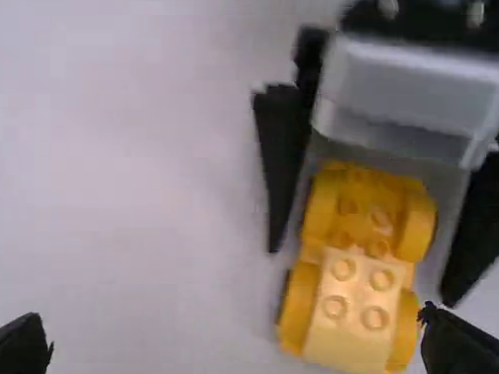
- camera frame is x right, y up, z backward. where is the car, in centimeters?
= (6.3, -0.6, -18.7)
